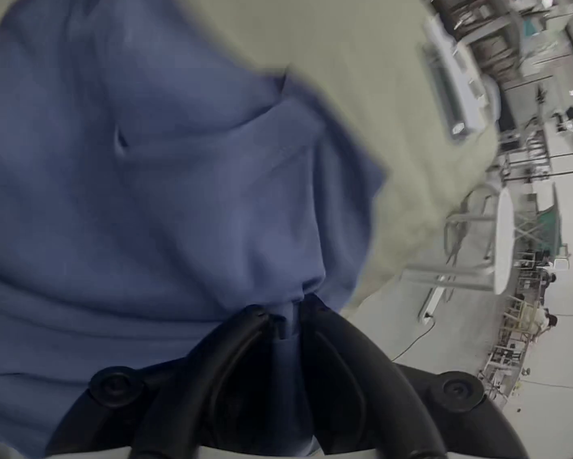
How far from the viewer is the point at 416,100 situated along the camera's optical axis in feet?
0.640

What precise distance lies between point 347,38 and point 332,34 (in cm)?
1.7

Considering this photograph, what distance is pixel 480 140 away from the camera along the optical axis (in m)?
0.303

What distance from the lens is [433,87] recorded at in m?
0.214

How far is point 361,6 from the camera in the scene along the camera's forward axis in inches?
5.95

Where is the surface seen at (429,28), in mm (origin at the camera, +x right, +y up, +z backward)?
(240, 321, -226)

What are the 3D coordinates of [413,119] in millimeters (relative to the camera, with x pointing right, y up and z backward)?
(131, 108, -192)

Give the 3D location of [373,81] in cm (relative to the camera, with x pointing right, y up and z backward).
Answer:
(7.8, 12.9, -16.5)

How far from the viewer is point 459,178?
250 mm

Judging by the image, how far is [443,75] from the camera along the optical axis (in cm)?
22.7

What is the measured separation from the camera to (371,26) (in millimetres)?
159

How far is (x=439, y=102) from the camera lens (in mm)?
219

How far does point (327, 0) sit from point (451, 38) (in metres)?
0.371

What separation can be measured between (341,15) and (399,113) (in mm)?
109

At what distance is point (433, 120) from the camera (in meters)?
0.210
